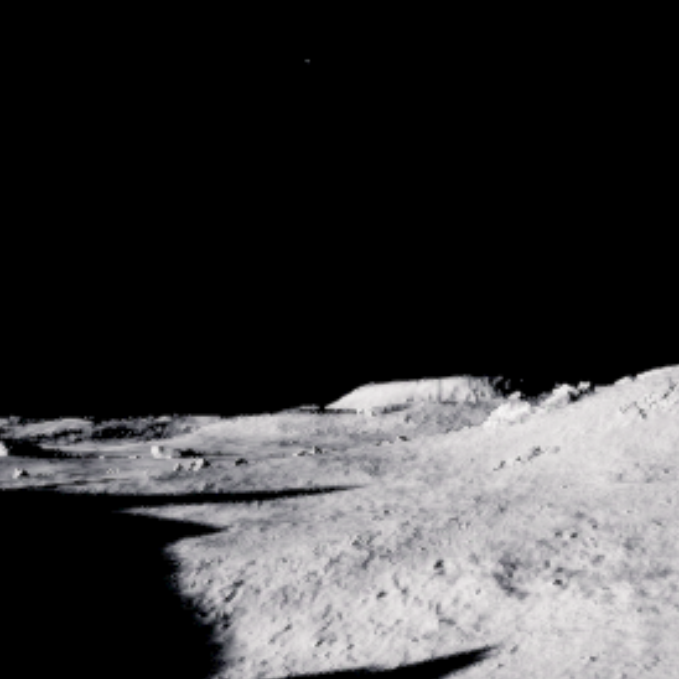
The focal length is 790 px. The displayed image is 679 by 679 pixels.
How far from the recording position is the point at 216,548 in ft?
153

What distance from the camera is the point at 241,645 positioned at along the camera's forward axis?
28505 millimetres

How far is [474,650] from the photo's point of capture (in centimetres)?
2182

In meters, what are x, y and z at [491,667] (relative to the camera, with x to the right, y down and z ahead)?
(3.95, 8.60, 19.65)

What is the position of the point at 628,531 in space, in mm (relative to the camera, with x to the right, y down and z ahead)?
(12059, 8182, 31032)

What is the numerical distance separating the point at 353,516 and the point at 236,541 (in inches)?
308

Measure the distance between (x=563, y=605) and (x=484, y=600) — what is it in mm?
3910

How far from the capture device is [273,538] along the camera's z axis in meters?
47.3

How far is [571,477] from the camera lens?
5088cm

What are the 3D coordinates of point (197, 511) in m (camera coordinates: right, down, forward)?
(-10.75, 14.21, 66.48)

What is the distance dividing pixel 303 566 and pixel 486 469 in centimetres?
2784

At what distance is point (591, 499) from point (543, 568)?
39.5 feet

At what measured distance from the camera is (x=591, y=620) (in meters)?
21.5

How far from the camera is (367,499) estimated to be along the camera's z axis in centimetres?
6169

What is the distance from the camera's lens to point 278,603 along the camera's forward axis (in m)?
33.4

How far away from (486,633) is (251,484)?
2125 inches

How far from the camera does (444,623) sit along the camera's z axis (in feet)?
85.0
